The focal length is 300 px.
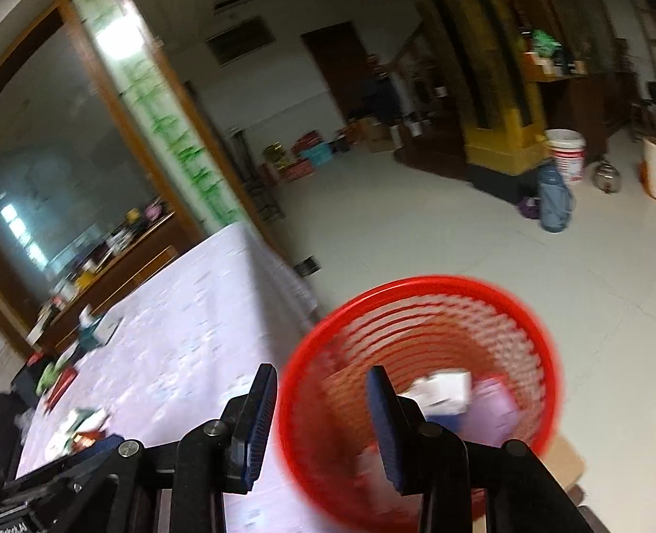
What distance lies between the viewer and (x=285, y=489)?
0.169 m

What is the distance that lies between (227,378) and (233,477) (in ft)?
0.848

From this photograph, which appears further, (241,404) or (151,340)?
(151,340)

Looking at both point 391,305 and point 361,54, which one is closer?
point 391,305

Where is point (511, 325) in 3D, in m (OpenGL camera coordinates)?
(0.143, -0.042, -0.194)

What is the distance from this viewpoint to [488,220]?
158.6cm

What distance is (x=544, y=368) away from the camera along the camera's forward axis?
0.148m

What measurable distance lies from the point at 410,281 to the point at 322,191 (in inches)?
119.10

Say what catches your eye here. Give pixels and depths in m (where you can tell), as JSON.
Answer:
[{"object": "cardboard box", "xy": [564, 461]}, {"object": "lilac packet", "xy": [492, 411], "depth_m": 0.188}, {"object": "white carton", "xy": [445, 389], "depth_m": 0.240}, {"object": "red mesh basket", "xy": [536, 349]}]

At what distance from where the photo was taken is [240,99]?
12.603 ft

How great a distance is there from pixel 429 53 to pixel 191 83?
10.942ft

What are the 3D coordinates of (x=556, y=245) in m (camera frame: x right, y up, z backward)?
(1.188, 0.145, -1.190)

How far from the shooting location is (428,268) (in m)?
1.488

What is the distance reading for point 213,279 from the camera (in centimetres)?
54.4

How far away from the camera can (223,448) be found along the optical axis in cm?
7.1

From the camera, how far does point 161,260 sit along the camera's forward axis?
113.7 cm

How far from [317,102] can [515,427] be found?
16.059 feet

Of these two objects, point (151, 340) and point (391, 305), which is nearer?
point (391, 305)
